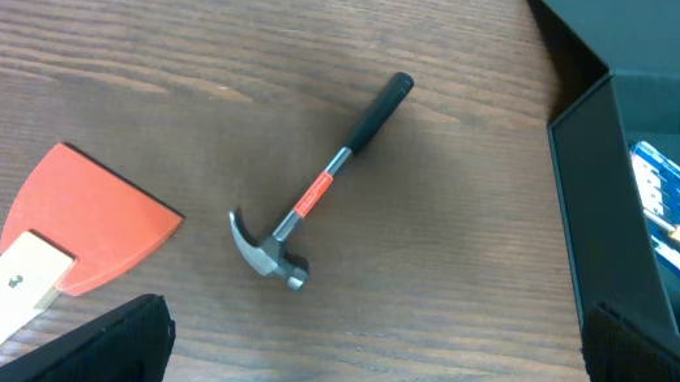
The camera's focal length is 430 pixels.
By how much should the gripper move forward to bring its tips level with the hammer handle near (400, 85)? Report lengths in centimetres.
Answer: 25.8 cm ahead.
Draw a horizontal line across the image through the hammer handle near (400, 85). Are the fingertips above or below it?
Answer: The fingertips appear below the hammer handle near (400, 85) in the image.
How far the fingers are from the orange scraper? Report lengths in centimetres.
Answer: The gap is 24.2 cm.
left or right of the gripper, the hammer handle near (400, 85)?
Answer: Right, no doubt.
